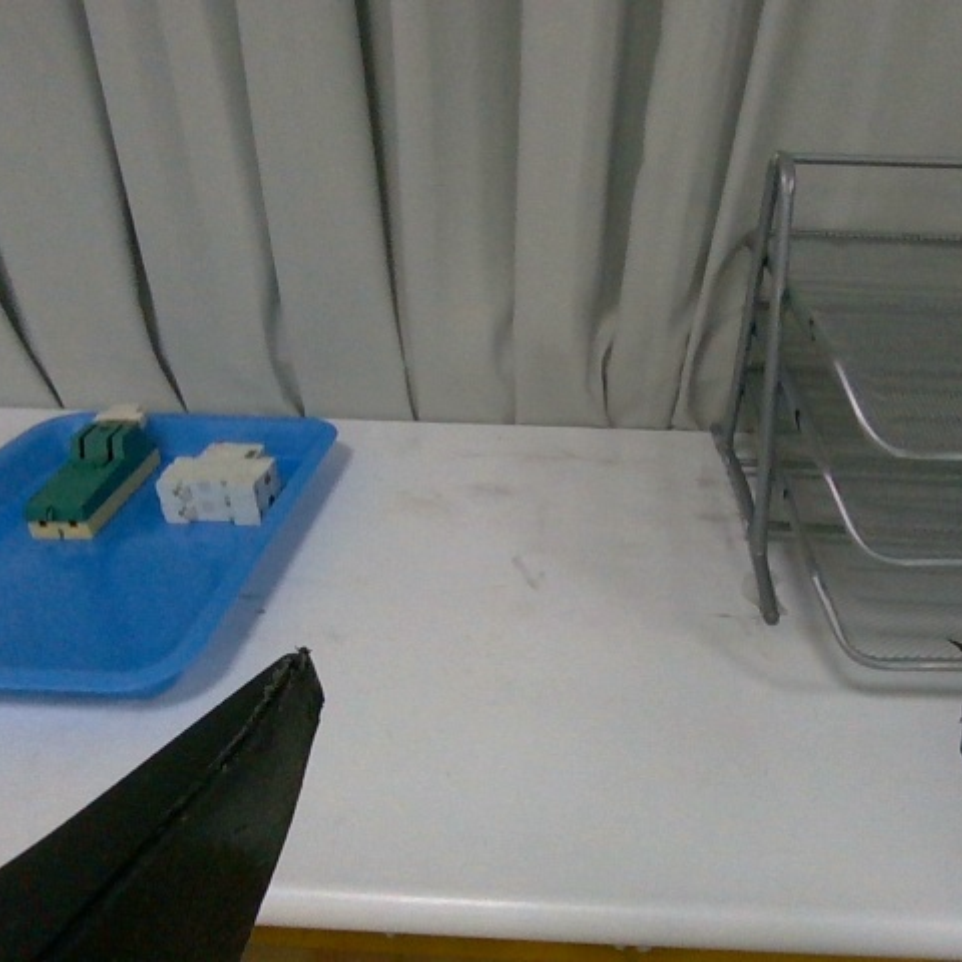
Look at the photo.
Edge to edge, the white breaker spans 0.090 meters.
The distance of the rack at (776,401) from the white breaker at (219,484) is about 0.405 meters.
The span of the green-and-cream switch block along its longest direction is 0.125 meters.
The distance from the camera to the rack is 0.514 meters.
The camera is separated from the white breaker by 0.595 meters.
